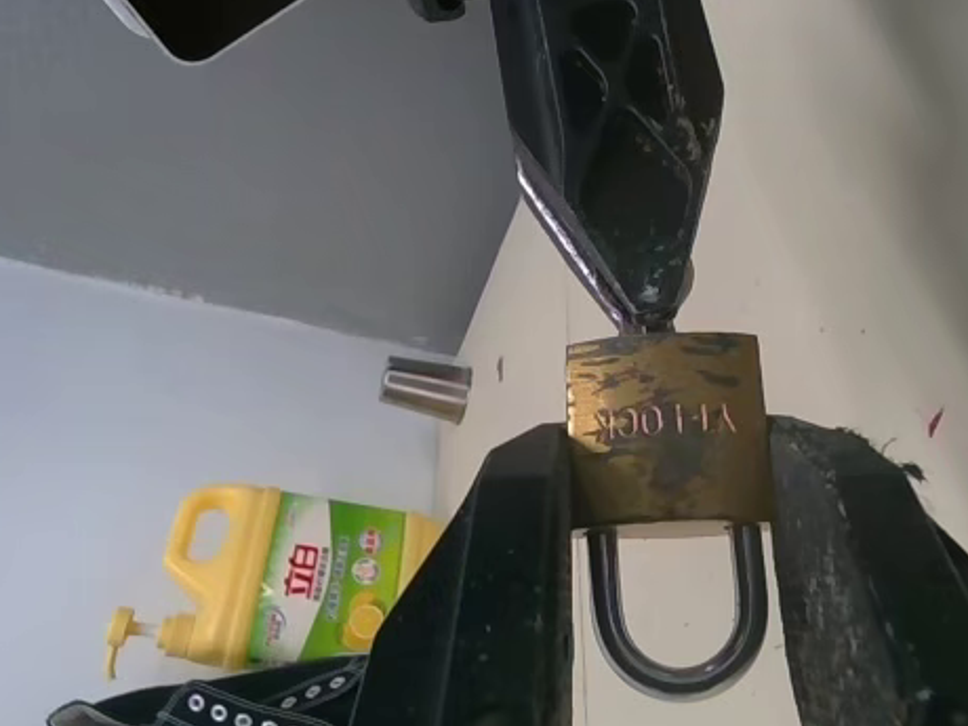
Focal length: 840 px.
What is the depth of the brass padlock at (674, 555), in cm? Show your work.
Physical span: about 4.4 cm
Edges: (664, 333), (682, 697)
Span in the image = sqrt((682 - 664)^2 + (697 - 333)^2) = 364 px
Depth = focal length * physical span / span in the image = 840 * 4.4 / 364 = 10.2 cm
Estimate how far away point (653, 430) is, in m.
0.095
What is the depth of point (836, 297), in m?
0.226
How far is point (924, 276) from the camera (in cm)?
19.3
